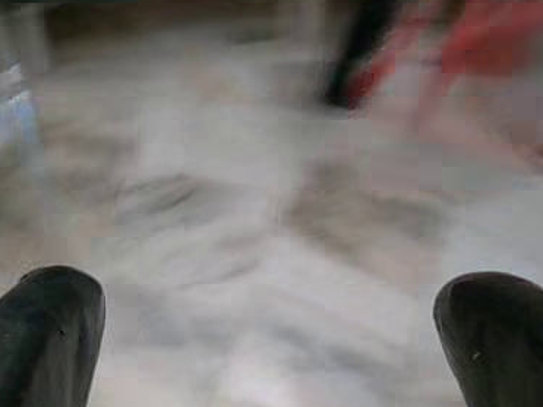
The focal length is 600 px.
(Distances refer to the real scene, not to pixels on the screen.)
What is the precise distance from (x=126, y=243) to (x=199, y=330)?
0.712ft

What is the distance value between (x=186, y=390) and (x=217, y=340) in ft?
0.31

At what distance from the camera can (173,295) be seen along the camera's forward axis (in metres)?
0.95

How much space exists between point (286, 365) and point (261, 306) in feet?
0.36

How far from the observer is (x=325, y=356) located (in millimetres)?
903

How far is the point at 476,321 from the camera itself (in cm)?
9.0

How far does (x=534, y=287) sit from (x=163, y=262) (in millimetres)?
937

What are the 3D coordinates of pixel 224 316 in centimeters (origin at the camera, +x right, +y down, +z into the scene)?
(-7.5, 18.4, 93.0)

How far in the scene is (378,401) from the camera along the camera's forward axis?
0.86 meters

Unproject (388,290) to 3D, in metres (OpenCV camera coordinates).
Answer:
(0.198, 0.150, 1.002)

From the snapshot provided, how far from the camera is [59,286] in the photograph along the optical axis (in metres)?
0.08

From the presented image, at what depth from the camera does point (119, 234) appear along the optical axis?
1.03 meters

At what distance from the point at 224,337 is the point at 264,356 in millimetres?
69

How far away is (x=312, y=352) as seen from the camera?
906 mm

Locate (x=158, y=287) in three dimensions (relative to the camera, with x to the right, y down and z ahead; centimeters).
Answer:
(-18.6, 14.1, 95.5)

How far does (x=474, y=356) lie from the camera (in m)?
0.09

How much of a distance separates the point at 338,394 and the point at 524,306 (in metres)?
0.83

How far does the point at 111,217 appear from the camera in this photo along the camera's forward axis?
1.06m
